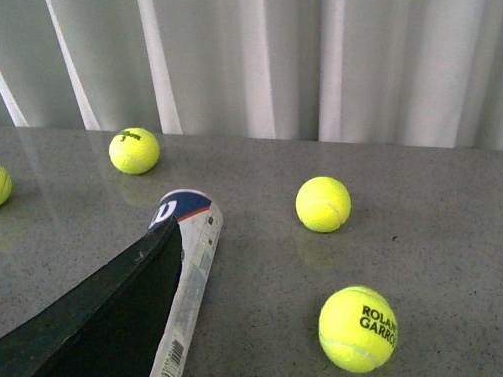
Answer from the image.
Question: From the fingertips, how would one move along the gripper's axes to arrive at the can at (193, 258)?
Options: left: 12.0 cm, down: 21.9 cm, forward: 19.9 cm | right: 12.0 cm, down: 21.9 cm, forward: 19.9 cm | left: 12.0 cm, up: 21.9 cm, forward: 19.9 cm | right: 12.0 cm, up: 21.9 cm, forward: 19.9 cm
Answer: left: 12.0 cm, down: 21.9 cm, forward: 19.9 cm

